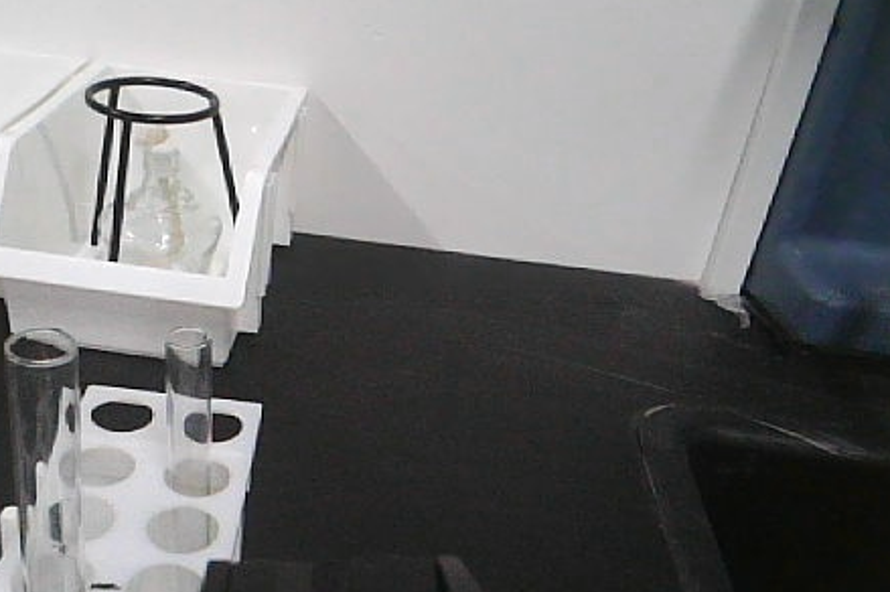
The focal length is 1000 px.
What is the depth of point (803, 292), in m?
0.66
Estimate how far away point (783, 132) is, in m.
0.69
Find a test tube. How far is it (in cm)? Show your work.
Location: (41, 357)
Opposite edges: (15, 469), (77, 467)
Size in the image = √((77 − 15)² + (469 − 467)²) = 62 px
True size ≈ 1.6 cm
Distance from the camera = focal length × true size / size in the image = 1000 × 1.6 / 62 = 25.8 cm
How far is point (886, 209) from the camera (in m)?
0.70
